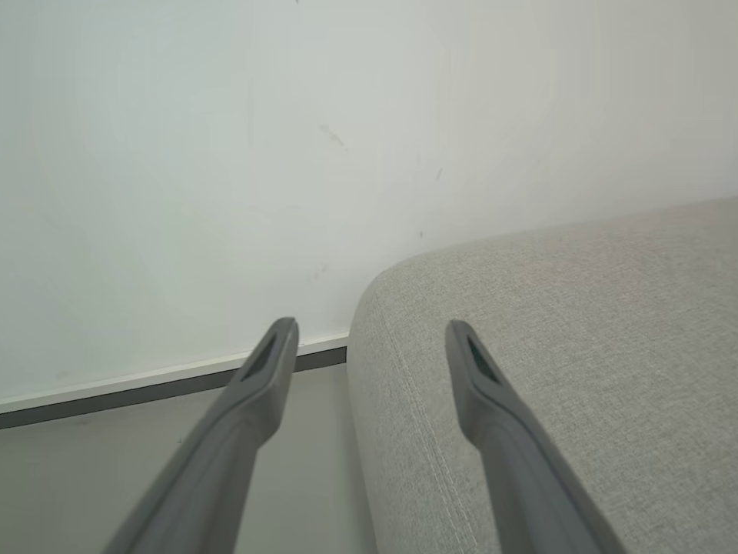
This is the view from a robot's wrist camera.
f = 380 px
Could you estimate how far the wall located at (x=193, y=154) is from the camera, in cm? roughly 53.6 cm
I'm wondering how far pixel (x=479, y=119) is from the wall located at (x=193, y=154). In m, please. roughly 0.415 m
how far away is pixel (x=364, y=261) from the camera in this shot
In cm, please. roughly 65.8 cm
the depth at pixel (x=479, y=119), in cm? roughly 58.0 cm
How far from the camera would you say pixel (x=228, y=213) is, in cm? roughly 58.1 cm
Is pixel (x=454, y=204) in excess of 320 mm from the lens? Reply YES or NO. YES
